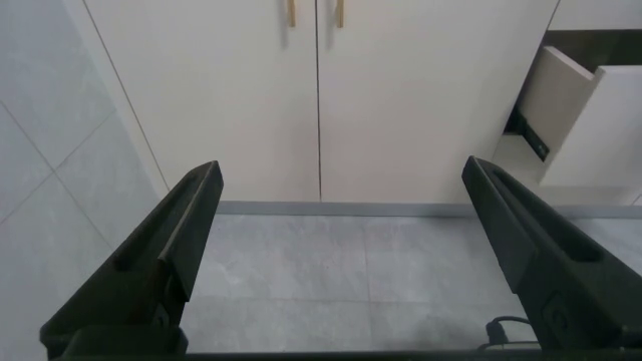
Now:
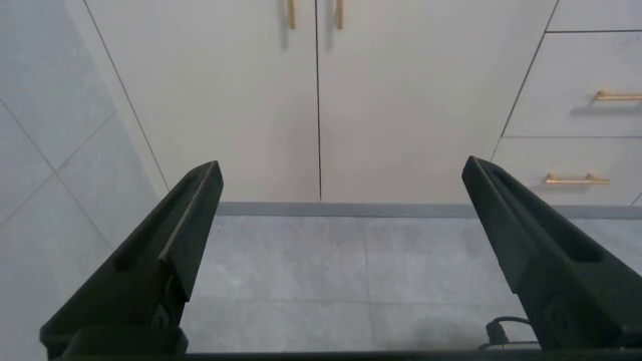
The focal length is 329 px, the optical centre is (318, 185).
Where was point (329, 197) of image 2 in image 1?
[329, 196]
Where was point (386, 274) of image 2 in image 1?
[386, 273]
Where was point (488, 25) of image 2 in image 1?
[489, 24]
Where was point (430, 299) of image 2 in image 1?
[431, 298]
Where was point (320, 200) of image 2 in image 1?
[320, 199]
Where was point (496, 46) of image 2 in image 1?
[497, 45]
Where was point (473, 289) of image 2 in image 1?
[474, 288]
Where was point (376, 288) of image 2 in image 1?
[376, 287]
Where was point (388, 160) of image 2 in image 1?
[389, 160]
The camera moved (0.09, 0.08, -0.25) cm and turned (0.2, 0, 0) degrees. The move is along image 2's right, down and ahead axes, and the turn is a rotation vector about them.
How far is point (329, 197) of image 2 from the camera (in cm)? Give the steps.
Match in image 1: (329, 196)
Lens distortion: small
Without the rotation = (329, 196) rotated by (-0.2, 0, 0) degrees = (329, 197)
Parallax in x = 329 - 329 = 0 px, too small to triangulate
Depth by eye ≈ 82.7 cm
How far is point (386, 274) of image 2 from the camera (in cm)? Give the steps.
Match in image 1: (386, 273)
Lens distortion: small
Without the rotation = (386, 273) rotated by (-0.2, 0, 0) degrees = (386, 274)
Parallax in x = 386 - 386 = 0 px, too small to triangulate
Depth by eye ≈ 80.5 cm
